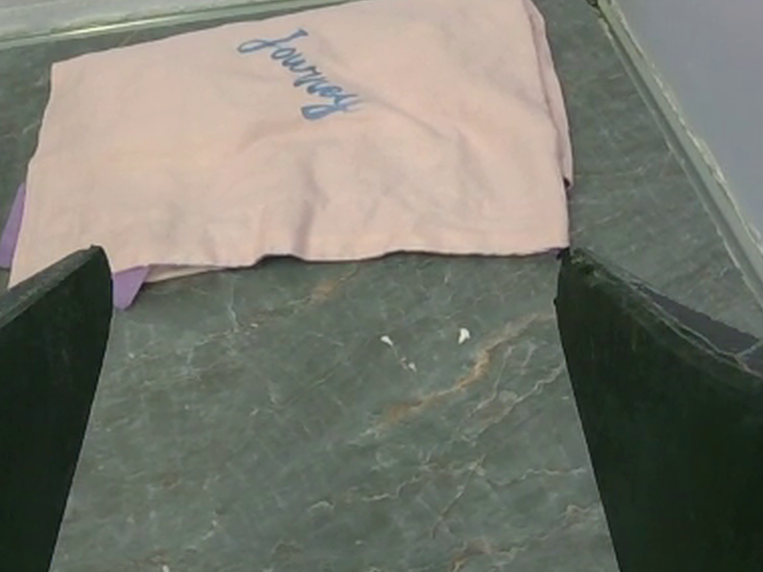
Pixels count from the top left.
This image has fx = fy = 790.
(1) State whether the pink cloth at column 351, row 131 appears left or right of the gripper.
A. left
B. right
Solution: B
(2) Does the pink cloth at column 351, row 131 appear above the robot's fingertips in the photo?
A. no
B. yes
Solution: B
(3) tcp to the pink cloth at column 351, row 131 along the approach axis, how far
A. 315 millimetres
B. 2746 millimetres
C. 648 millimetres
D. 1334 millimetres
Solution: A
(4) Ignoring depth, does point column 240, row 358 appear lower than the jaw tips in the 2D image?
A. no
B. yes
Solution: B
